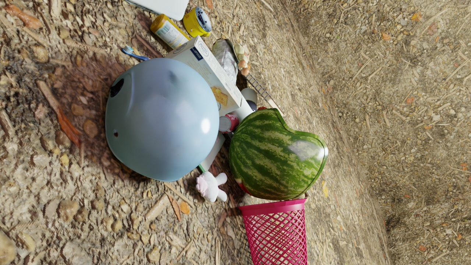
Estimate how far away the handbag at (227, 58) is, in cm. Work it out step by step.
Opposite edges: (218, 39), (235, 84)
True span: about 15.0 cm
Span in the image = sqrt((235 - 218)^2 + (84 - 39)^2) = 48 px
Focal length: about 340 px
Distance = focal length * true span / span in the image = 340 * 15.0 / 48 = 106.2 cm
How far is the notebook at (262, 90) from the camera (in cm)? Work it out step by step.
Opposite edges: (242, 69), (282, 116)
True span: about 21.7 cm
Span in the image = sqrt((282 - 242)^2 + (116 - 69)^2) = 62 px
Distance = focal length * true span / span in the image = 340 * 21.7 / 62 = 119.0 cm
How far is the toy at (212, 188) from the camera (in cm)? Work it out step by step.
Opposite edges: (196, 180), (227, 180)
True span: about 7.3 cm
Span in the image = 227 - 196 = 31 px
Distance = focal length * true span / span in the image = 340 * 7.3 / 31 = 80.1 cm
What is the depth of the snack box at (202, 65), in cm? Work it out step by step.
Opposite edges: (181, 44), (230, 112)
True span: about 21.3 cm
Span in the image = sqrt((230 - 181)^2 + (112 - 44)^2) = 84 px
Distance = focal length * true span / span in the image = 340 * 21.3 / 84 = 86.2 cm
